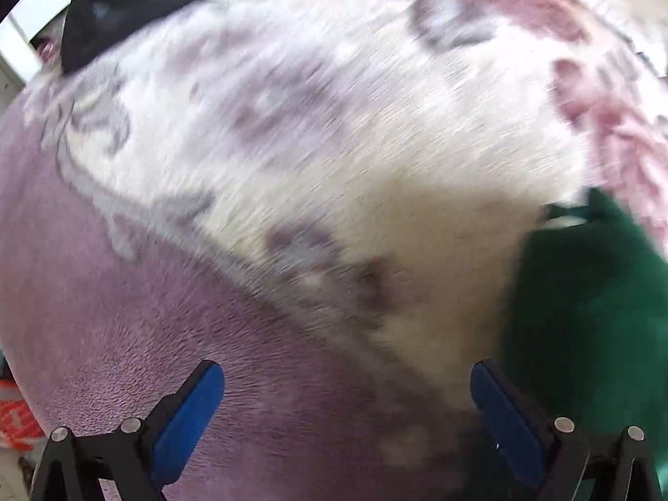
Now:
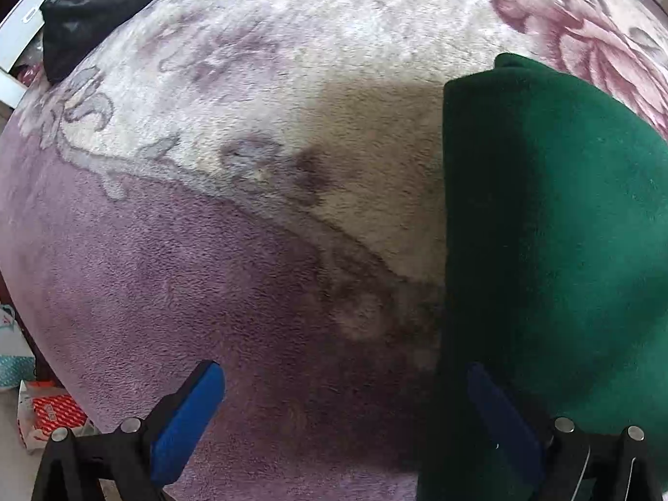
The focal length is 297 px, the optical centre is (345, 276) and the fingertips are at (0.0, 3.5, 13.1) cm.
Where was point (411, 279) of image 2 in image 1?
[457, 410]
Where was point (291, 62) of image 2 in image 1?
[356, 134]
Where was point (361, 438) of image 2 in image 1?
out of view
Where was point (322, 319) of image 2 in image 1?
[368, 448]
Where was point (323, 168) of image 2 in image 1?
[388, 286]
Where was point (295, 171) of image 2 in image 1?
[356, 285]
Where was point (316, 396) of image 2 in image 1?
out of view
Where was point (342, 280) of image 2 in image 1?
[393, 411]
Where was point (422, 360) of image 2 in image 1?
[453, 481]
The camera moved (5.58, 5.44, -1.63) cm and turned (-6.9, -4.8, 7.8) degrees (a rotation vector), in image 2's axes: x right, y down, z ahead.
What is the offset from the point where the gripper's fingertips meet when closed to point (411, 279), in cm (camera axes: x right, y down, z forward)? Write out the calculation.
Same point in image 1: (457, 410)
Lens distortion: too large to triangulate
Depth by eye ≈ 18.6 cm
Right of the camera = (x − centre x) × depth ÷ focal length = (411 − 345) × 18.6 ÷ 297 = 4.1 cm
Down from the camera = (y − centre y) × depth ÷ focal length = (279 − 276) × 18.6 ÷ 297 = 0.2 cm
From the fingertips = (right, down, depth) − fingertips = (4.1, 0.2, 18.6) − (0.0, 3.5, 13.1) = (4.1, -3.3, 5.5) cm
If I closed now, would that point be between the fingertips? no
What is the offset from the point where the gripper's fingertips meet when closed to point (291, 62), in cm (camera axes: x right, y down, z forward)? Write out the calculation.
Same point in image 1: (356, 134)
Lens distortion: too large to triangulate
Depth by eye ≈ 20.3 cm
Right of the camera ≈ -4.7 cm
Down from the camera ≈ -18.3 cm
From the fingertips = (right, down, depth) − fingertips = (-4.7, -18.3, 20.3) − (0.0, 3.5, 13.1) = (-4.7, -21.8, 7.2) cm
If I closed now, would that point be between the fingertips? no
